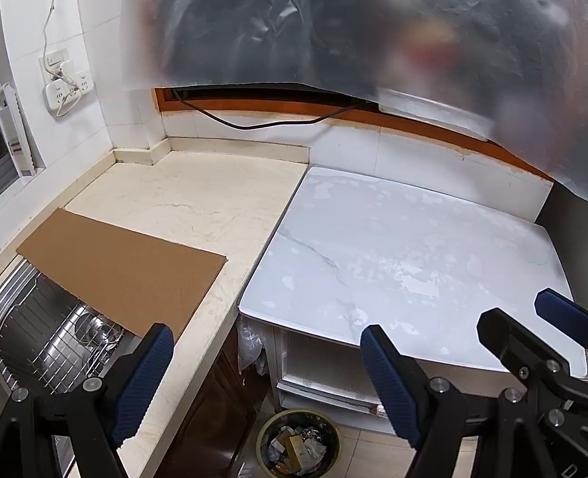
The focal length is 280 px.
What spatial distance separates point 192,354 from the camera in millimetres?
346

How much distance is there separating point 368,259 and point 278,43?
446mm

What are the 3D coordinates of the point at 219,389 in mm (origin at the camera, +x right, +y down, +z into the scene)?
(-136, 283, 460)

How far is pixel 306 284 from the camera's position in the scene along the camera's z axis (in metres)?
0.432

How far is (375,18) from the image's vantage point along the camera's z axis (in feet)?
1.220

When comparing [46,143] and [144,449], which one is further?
[46,143]

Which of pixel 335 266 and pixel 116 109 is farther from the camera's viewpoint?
pixel 116 109

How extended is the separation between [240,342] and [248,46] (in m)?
0.586

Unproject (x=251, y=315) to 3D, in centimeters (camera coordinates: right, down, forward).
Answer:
(-6.2, 11.1, 39.5)

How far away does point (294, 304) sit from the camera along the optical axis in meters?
0.406

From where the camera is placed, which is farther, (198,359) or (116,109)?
(116,109)

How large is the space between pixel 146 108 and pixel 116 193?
0.855 ft

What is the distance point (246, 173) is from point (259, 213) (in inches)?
6.25

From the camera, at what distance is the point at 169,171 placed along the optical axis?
68.2cm

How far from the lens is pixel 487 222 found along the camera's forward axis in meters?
0.547

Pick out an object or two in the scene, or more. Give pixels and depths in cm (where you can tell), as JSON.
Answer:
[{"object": "black cable", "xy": [254, 127]}, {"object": "wire rack", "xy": [59, 345]}, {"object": "frosted plastic sheet", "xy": [367, 27], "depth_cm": 39.1}]

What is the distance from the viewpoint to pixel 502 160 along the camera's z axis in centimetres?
46.8

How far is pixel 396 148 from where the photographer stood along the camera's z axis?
0.568 metres
